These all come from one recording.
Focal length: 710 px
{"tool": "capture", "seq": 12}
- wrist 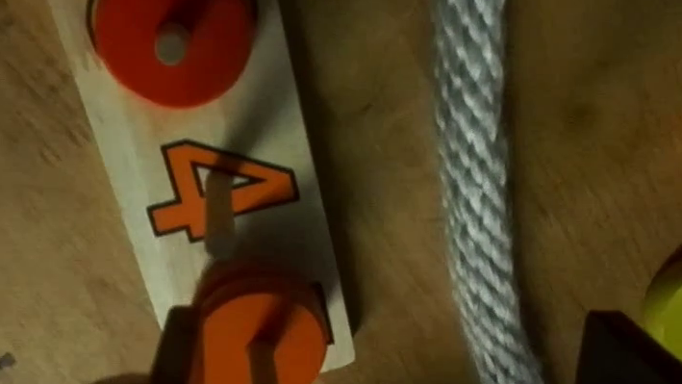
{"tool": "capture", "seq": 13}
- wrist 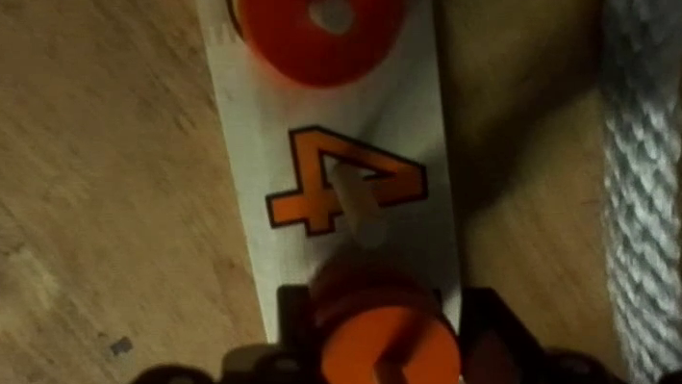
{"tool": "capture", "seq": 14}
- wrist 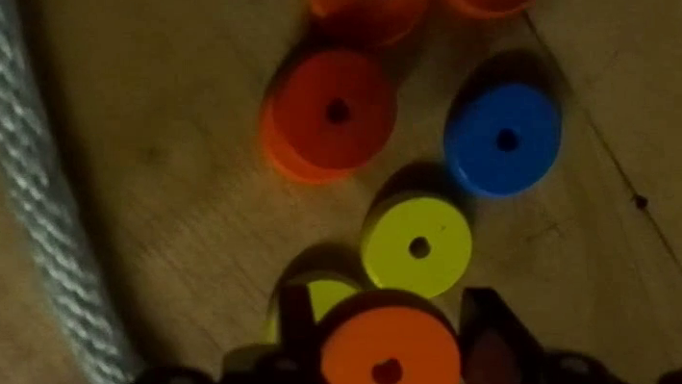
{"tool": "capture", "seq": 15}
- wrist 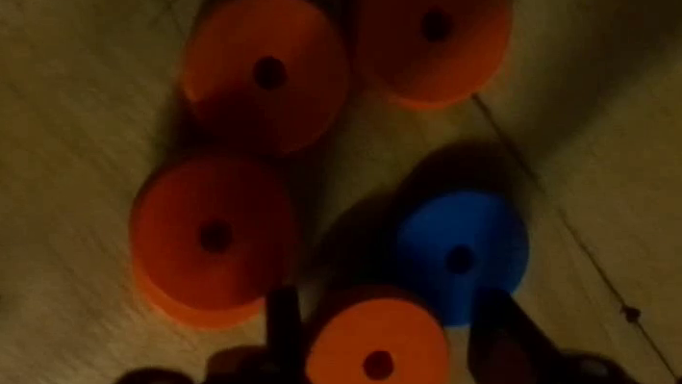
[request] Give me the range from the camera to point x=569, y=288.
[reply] 197 millimeters
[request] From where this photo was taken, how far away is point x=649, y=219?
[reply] 198 millimeters
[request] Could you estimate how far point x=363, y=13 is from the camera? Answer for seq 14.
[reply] 215 millimeters
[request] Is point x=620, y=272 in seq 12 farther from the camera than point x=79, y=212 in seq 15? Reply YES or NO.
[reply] YES
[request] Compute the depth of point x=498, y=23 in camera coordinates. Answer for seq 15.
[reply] 164 millimeters
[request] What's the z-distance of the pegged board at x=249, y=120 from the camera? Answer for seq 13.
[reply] 169 millimeters
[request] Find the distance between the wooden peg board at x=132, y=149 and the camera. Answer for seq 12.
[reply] 175 millimeters
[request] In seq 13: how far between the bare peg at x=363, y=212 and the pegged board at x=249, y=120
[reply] 35 millimeters
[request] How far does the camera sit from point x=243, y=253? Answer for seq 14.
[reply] 231 millimeters
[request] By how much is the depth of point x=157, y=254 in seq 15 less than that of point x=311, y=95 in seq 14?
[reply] 60 millimeters
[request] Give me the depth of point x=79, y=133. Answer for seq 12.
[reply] 183 millimeters
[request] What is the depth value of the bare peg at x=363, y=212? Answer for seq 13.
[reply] 165 millimeters
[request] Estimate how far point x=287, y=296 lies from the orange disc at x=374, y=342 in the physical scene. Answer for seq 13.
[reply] 23 millimeters
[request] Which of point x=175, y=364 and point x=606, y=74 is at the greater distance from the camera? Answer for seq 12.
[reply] Point x=606, y=74
